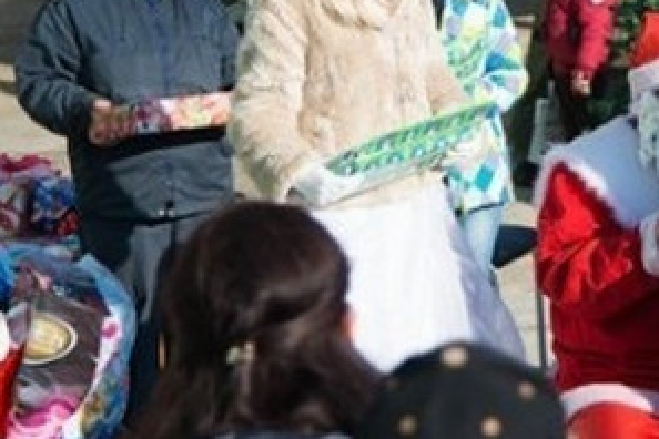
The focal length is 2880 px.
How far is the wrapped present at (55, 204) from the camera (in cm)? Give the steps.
Opposite edges: (53, 175), (53, 241)
True size ~ 18.8 cm
Size in pixels = 241 - 175 = 66 px
Distance = focal length * true size / size in pixels = 2880 * 18.8 / 66 = 820.4 cm
